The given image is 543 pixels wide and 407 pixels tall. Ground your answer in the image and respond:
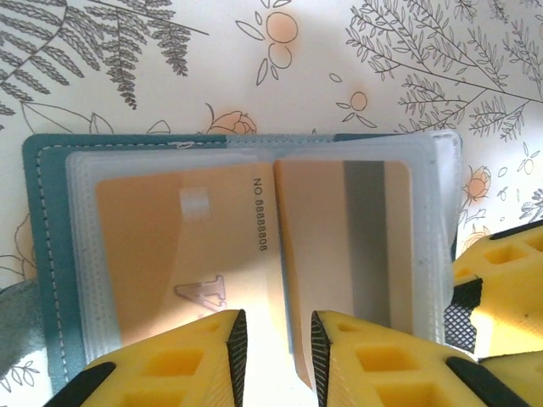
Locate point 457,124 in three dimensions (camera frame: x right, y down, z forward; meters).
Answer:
(0.093, -0.040, 0.166)

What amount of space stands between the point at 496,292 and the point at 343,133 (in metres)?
0.08

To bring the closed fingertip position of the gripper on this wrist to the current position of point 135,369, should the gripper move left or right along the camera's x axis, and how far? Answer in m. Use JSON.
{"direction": "left", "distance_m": 0.028}

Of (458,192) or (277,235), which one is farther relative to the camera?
(458,192)

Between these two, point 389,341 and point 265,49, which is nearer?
point 389,341

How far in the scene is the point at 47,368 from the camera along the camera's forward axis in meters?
0.10

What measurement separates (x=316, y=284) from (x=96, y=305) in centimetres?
6.8

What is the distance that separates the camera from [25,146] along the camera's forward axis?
91 mm

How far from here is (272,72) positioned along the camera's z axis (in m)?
0.12

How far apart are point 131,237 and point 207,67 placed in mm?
61

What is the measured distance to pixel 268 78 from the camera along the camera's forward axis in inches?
4.74

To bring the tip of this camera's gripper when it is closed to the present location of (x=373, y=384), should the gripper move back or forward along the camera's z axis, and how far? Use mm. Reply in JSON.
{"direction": "back", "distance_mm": 38}

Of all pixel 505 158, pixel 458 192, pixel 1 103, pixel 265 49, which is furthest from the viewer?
pixel 505 158

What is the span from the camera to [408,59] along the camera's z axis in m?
0.15

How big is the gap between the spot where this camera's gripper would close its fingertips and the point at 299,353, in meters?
0.04

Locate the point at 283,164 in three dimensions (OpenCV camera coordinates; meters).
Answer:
(0.003, -0.014, 0.114)

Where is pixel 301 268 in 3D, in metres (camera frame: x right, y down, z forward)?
(0.009, 0.022, 0.115)

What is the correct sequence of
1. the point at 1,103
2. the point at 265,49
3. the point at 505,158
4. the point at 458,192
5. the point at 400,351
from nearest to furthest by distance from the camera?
the point at 400,351
the point at 1,103
the point at 265,49
the point at 458,192
the point at 505,158

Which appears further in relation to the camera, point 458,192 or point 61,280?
point 458,192

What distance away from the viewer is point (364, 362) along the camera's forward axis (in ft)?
0.23

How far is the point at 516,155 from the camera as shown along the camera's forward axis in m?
0.19

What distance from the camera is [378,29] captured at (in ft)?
0.46

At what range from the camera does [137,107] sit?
0.338ft

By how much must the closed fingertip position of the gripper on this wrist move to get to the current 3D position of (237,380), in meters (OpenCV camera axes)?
(-0.011, 0.010, -0.011)

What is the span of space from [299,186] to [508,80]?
0.502ft

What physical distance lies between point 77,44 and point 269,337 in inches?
4.49

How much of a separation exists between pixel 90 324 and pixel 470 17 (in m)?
0.21
